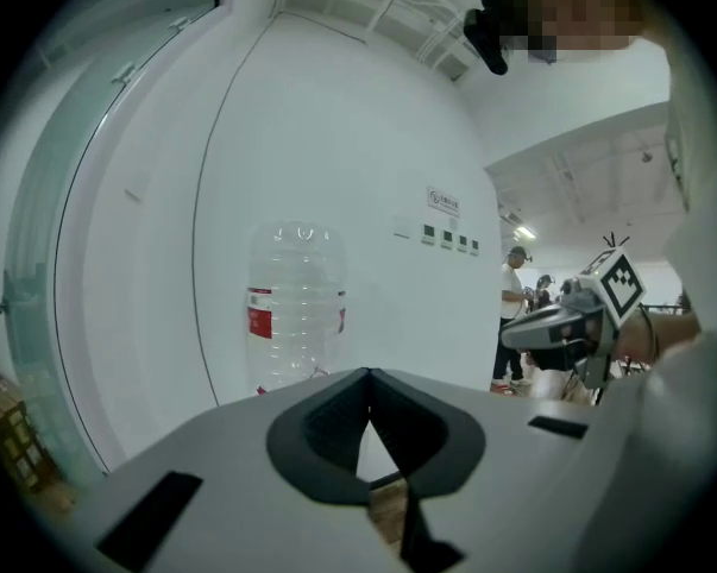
How far from the camera would you say the point at (309, 270) is?
A: 19.8 cm B: 35.7 cm
Answer:
B
the depth at the bottle at (294, 304)?
A: 34.6 cm B: 61.4 cm
Answer:
A
Check whether the point at (268, 367) lies at a greater depth than the point at (228, 209).
A: No B: Yes
Answer:
A
Is the point at (490, 353) in front of the point at (515, 216), as seen from the camera?
A: No B: Yes
Answer:
B
Is it the case that the point at (450, 367) is closer to the camera than the point at (251, 322)?
A: No B: Yes
Answer:
A
Any idea how far the bottle at (294, 304) is from the point at (309, 270)?
A: 3.7 cm B: 7.6 cm
Answer:
B
how far apart the point at (268, 367) and the point at (450, 367)
A: 94.6 cm B: 47.4 cm
Answer:
A
